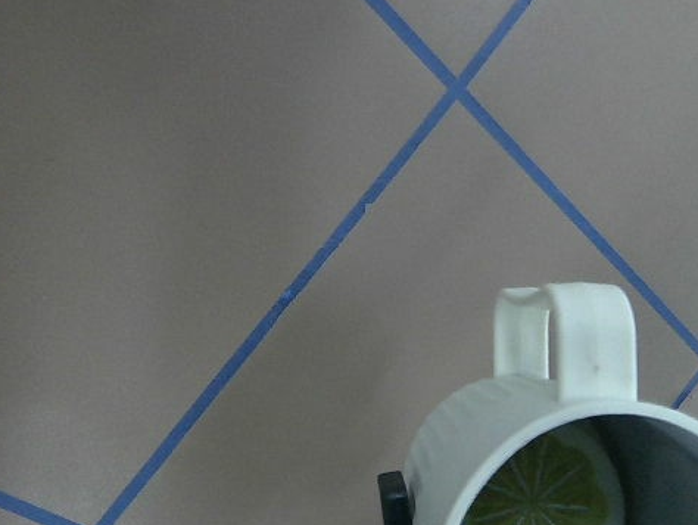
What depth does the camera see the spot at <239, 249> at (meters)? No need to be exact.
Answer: Approx. 0.45 m
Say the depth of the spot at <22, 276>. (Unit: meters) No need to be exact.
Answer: Approx. 0.41 m
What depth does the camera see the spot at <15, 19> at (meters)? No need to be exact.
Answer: Approx. 0.38 m
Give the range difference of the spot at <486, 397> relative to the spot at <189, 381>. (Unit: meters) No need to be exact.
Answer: Approx. -0.23 m
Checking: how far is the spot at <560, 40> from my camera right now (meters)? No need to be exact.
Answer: Approx. 0.49 m
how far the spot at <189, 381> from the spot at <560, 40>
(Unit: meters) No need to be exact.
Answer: Approx. 0.36 m
